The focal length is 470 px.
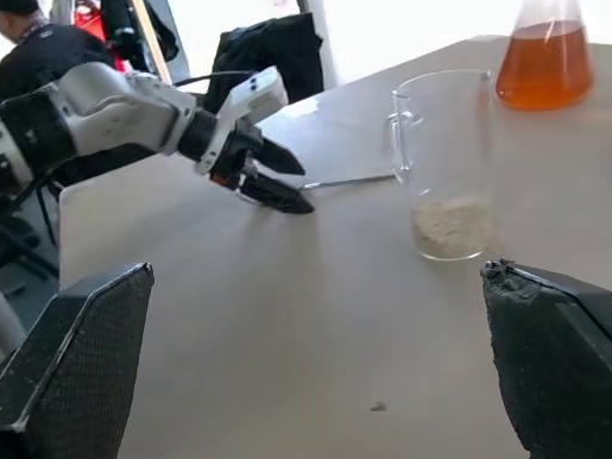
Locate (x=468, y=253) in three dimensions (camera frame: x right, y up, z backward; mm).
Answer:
(122, -19, -362)

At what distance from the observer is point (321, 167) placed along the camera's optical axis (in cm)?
55.5

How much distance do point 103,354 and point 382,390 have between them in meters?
0.23

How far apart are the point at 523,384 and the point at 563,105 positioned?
0.55m

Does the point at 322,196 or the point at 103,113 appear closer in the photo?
the point at 103,113

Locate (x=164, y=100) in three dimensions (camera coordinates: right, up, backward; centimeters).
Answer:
(-13.0, 11.8, -42.3)

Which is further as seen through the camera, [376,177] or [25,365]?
[376,177]

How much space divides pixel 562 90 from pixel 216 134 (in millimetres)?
383

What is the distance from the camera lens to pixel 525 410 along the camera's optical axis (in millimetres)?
83

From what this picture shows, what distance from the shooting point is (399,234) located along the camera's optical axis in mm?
409

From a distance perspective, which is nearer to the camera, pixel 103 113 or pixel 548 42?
pixel 103 113

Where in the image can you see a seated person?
(35, 41)

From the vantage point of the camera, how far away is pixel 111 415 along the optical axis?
0.238 feet

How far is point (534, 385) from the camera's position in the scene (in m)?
0.08

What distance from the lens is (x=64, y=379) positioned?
6.0 centimetres

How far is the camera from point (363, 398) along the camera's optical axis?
0.897 ft

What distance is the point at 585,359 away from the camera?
0.07 m

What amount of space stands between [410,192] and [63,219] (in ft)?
1.53
